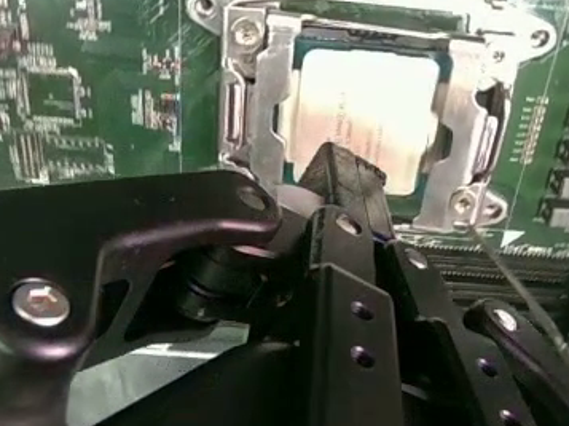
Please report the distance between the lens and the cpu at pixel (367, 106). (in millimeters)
It's roughly 181 millimeters from the lens.
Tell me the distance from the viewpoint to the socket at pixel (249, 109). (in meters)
The depth is 0.185 meters.
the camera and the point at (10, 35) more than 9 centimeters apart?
Yep
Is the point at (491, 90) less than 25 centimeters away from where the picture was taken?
Yep
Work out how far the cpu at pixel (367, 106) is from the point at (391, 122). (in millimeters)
That's roughly 9 millimeters.
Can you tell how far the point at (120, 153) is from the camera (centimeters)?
20.0 centimeters or so.
